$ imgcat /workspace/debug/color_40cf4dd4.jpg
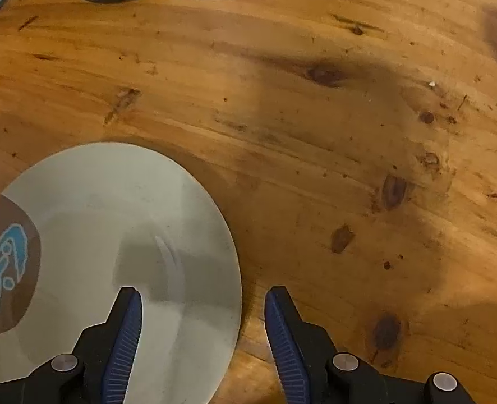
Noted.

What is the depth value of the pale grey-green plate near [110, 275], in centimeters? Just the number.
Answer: 15
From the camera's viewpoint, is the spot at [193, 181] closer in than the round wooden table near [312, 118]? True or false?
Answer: True
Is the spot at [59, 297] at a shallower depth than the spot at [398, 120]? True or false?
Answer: True
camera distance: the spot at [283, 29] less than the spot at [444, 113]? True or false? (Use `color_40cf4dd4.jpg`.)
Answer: False
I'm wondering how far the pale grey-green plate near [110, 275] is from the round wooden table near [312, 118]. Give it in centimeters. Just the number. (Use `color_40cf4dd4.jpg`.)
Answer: 13
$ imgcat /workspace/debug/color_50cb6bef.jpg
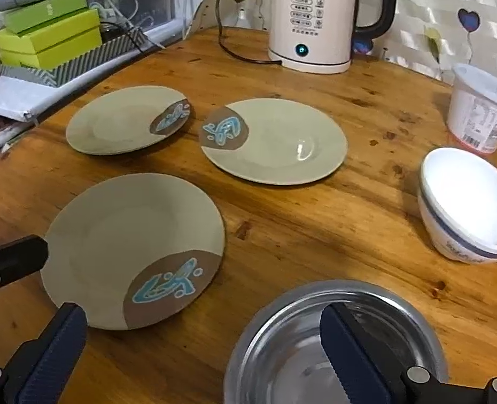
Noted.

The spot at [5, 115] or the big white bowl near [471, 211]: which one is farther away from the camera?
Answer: spot at [5, 115]
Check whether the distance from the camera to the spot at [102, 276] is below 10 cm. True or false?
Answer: False
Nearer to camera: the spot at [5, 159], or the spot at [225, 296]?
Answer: spot at [225, 296]
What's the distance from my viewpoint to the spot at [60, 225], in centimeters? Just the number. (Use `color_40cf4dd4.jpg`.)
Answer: 15
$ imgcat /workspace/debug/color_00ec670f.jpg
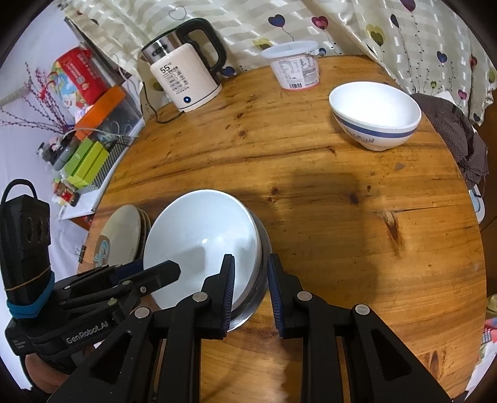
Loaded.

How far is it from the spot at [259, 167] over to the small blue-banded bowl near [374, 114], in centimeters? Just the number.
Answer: 18
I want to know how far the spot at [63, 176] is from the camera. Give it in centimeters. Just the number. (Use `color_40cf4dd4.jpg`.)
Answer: 16
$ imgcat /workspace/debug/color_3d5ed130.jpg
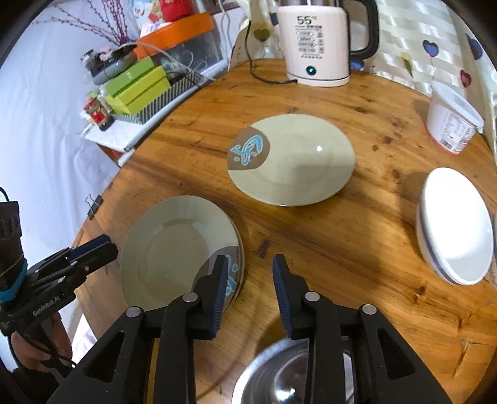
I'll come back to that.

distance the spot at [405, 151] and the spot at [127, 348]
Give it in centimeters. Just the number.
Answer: 33
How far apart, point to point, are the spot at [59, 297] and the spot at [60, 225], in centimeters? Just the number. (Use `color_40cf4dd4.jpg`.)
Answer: 4
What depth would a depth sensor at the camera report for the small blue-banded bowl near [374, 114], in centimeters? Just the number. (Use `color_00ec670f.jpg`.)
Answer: 19
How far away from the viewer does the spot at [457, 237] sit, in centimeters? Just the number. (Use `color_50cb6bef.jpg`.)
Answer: 20
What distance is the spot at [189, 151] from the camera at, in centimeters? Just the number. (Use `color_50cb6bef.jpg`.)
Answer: 34
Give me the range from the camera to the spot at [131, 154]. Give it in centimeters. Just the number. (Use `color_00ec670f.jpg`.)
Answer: 48
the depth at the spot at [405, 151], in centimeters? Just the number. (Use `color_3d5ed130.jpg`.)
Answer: 19
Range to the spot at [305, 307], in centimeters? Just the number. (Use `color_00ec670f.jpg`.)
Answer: 7
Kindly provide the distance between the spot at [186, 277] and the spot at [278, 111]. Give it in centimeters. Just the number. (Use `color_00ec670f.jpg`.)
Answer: 29
